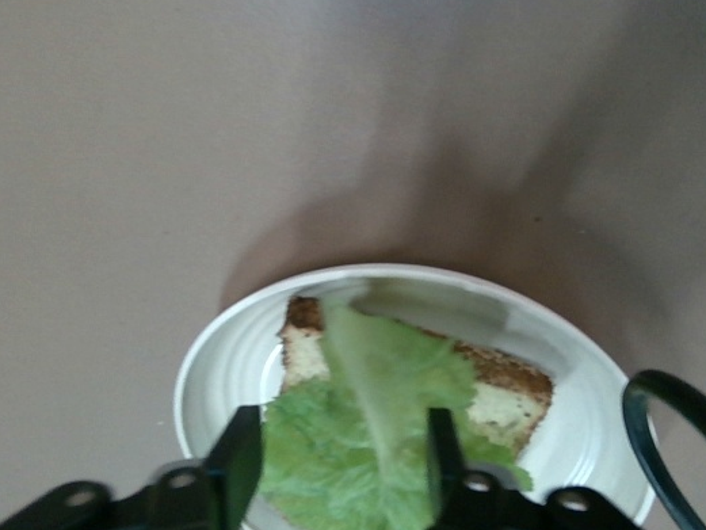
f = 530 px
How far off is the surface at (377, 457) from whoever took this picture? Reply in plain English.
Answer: Maybe 0.184 m.
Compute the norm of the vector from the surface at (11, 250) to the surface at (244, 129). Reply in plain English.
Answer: Roughly 0.136 m in a straight line.
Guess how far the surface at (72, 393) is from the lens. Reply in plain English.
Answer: Approximately 0.292 m.
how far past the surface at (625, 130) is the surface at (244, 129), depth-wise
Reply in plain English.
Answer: 0.030 m more distance.
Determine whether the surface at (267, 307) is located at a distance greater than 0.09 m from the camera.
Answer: Yes
